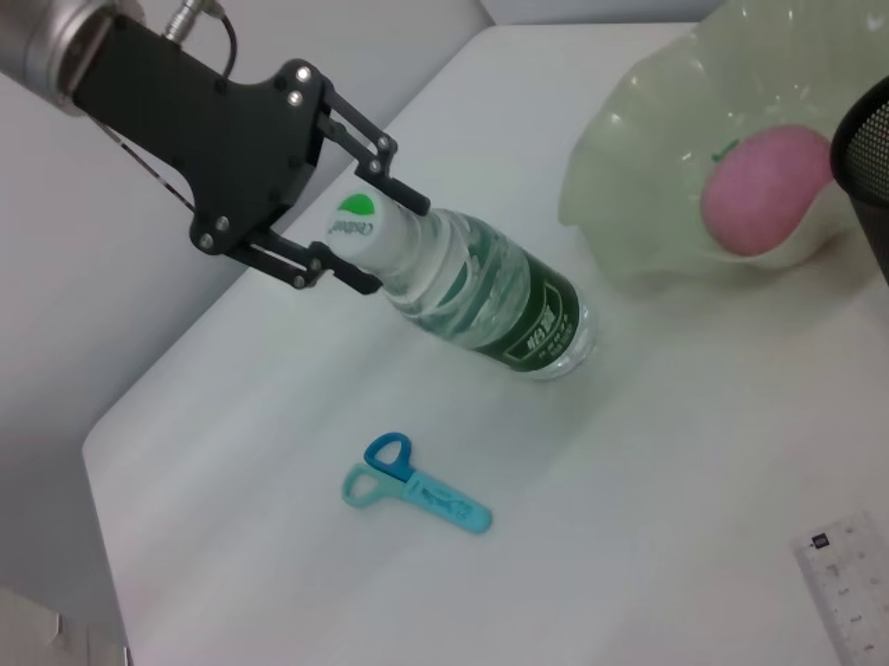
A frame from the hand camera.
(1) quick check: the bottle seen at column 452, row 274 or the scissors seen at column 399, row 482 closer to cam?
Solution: That would be the bottle.
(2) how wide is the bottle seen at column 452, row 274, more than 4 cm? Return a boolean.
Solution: true
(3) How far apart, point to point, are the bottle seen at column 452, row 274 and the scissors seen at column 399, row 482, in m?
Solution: roughly 0.159 m
